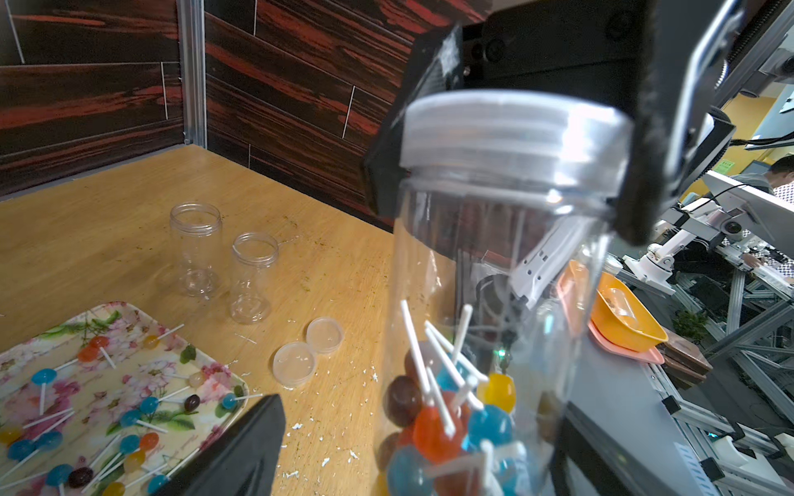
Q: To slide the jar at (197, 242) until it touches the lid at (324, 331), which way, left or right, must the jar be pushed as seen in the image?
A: right
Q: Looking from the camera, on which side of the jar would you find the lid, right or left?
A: right
